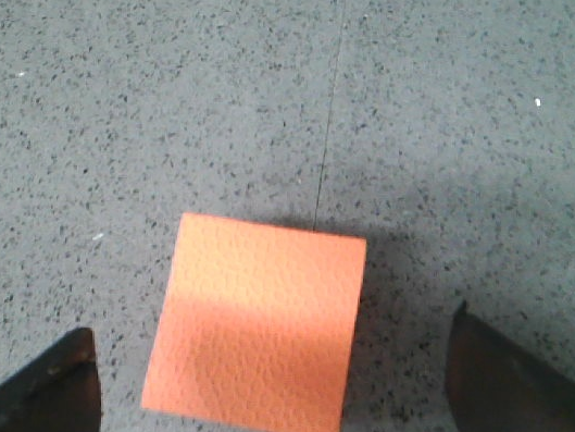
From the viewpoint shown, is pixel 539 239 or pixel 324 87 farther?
pixel 324 87

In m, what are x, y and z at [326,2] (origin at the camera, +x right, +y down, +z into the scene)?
(0.019, -0.105, 0.265)

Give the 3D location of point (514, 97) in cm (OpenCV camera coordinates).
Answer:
(10.2, -5.3, 24.7)

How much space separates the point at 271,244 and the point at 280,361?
0.117 ft

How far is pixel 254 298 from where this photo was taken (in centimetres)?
16.4

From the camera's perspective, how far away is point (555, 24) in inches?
10.13

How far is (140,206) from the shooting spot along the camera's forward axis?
0.781ft

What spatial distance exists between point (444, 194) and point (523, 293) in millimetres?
51

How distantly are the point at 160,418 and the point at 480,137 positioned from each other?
0.593ft

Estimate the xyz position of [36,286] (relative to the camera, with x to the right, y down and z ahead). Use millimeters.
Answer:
(-109, 31, 229)

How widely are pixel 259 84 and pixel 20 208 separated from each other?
0.407 ft

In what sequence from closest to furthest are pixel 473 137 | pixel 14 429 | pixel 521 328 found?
pixel 14 429 → pixel 521 328 → pixel 473 137

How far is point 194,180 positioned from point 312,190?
5.4 centimetres

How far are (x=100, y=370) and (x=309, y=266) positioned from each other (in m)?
0.109

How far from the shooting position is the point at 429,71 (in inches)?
9.94

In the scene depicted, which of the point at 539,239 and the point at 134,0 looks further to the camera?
the point at 134,0

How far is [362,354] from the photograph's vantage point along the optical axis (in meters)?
0.217

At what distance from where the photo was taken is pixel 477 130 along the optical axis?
0.243 metres

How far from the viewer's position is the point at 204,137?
9.71 inches

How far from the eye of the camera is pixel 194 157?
24.4cm

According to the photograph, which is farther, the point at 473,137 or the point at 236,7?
the point at 236,7

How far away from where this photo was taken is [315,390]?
15.5 cm

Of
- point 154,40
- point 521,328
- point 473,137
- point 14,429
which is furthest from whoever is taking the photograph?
point 154,40
